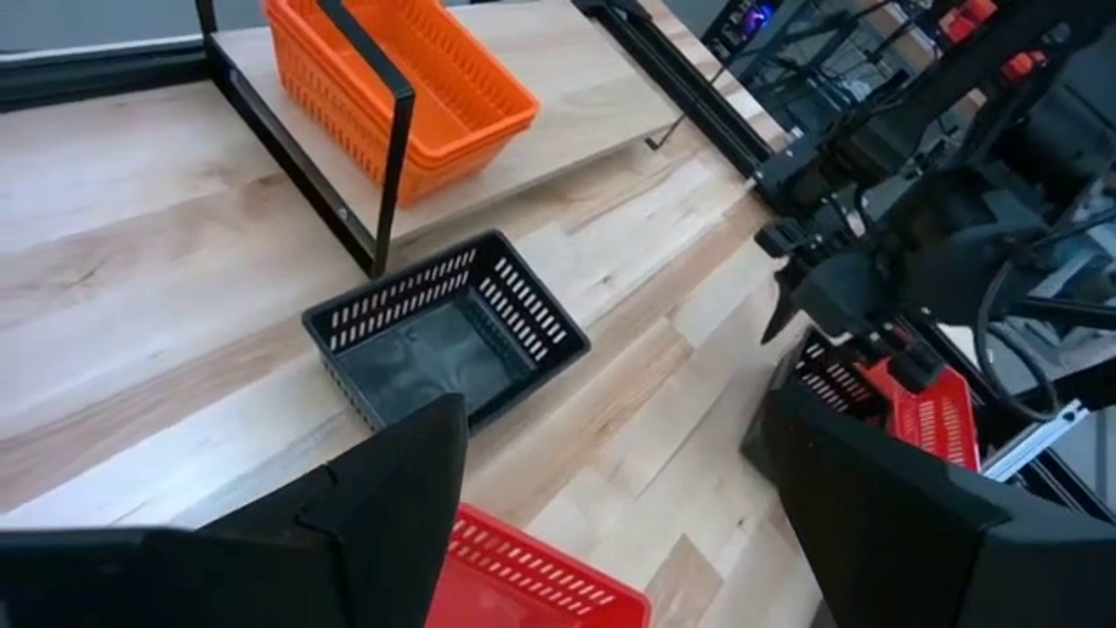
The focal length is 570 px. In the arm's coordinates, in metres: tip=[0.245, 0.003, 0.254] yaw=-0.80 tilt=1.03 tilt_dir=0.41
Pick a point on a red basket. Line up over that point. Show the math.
Red basket: at (513, 583)
Spot straight below the gripper: (340, 591)
Gap right in the picture ≈ 0.097 m
Gap up in the picture ≈ 0.009 m
Picture right, in the arm's axes = (cos(yaw), sin(yaw)) = (cos(-0.80), sin(-0.80)) = (0.697, -0.717)
Picture up, in the arm's axes = (-sin(yaw), cos(yaw)) = (0.717, 0.697)
Move = gap right × picture right + gap up × picture up = 0.097 × (0.697, -0.717) + 0.009 × (0.717, 0.697) = (0.074, -0.063) m
Target = tip + move = (0.245, 0.003) + (0.074, -0.063) = (0.319, -0.060) m
Distance to move = √(0.074² + (-0.063)²) = 0.097 m
Lined up before the move (within 0.02 m)? 0.097 ≥ 0.02, so no
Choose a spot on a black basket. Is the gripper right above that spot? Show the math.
Black basket: at (455, 325)
Spot straight below the gripper: (340, 591)
Gap right in the picture ≈ 0.045 m
Gap up in the picture ≈ 0.183 m
Picture right, in the arm's axes = (cos(yaw), sin(yaw)) = (cos(-0.80), sin(-0.80)) = (0.697, -0.717)
Picture up, in the arm's axes = (-sin(yaw), cos(yaw)) = (0.717, 0.697)
Move = gap right × picture right + gap up × picture up = 0.045 × (0.697, -0.717) + 0.183 × (0.717, 0.697) = (0.163, 0.095) m
Target = tip + move = (0.245, 0.003) + (0.163, 0.095) = (0.408, 0.098) m
Distance to move = √(0.163² + 0.095²) = 0.189 m
Lined up (within 0.02 m)? 0.189 ≥ 0.02, so no
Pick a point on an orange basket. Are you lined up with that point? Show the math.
Orange basket: at (475, 105)
Spot straight below the gripper: (340, 591)
Gap right in the picture ≈ 0.014 m
Gap up in the picture ≈ 0.321 m
Picture right, in the arm's axes = (cos(yaw), sin(yaw)) = (cos(-0.80), sin(-0.80)) = (0.697, -0.717)
Picture up, in the arm's axes = (-sin(yaw), cos(yaw)) = (0.717, 0.697)
Move = gap right × picture right + gap up × picture up = 0.014 × (0.697, -0.717) + 0.321 × (0.717, 0.697) = (0.240, 0.214) m
Target = tip + move = (0.245, 0.003) + (0.240, 0.214) = (0.485, 0.217) m
Distance to move = √(0.240² + 0.214²) = 0.322 m
Lined up (within 0.02 m)? 0.322 ≥ 0.02, so no
